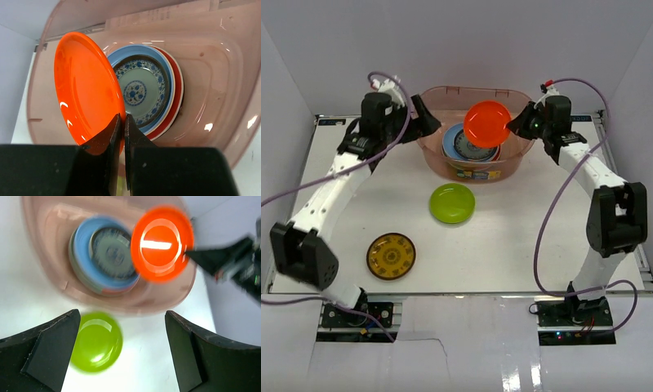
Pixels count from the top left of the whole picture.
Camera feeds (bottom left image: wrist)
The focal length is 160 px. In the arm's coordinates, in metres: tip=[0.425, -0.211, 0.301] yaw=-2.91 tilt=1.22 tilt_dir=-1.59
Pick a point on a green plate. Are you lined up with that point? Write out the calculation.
Green plate: pixel (96, 341)
Going straight down, the gripper lands at: (58, 327)
Offset right in the picture ≈ 0.096 m
Offset up in the picture ≈ -0.032 m
Picture right, in the arm's axes = (cos(yaw), sin(yaw)) = (cos(-2.91), sin(-2.91)) = (-0.973, -0.230)
Picture up, in the arm's axes = (-sin(yaw), cos(yaw)) = (0.230, -0.973)
Move = offset right · picture right + offset up · picture up = 0.096 · (-0.973, -0.230) + (-0.032) · (0.230, -0.973) = (-0.101, 0.009) m
Goal = tip + move = (0.425, -0.211) + (-0.101, 0.009) = (0.324, -0.202) m
Length of the move = √((-0.101)² + 0.009²) = 0.101 m
Lined up (within 0.02 m)? 0.101 ≥ 0.02, so no
